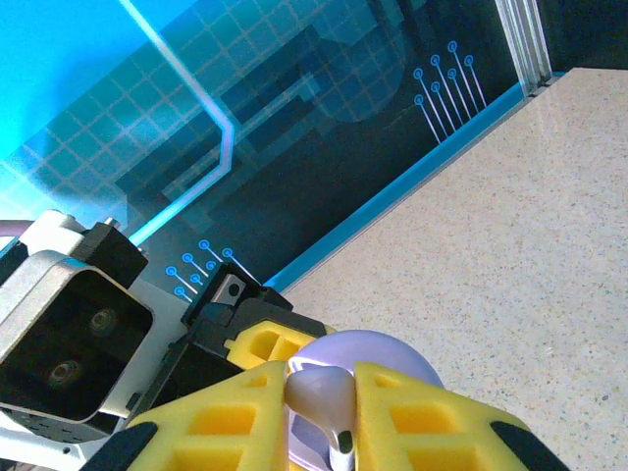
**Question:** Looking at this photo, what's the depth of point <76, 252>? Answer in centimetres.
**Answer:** I'd estimate 12.8 cm.

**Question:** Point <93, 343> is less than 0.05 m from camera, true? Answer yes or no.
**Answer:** No.

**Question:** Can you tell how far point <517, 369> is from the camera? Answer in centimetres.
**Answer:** Point <517, 369> sits about 36.4 cm away.

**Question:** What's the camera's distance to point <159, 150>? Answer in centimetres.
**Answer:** About 57.7 cm from the camera.

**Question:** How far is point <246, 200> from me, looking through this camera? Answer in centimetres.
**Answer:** Somewhere near 65.2 cm.

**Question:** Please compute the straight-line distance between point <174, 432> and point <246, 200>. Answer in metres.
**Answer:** They're about 0.606 m apart.

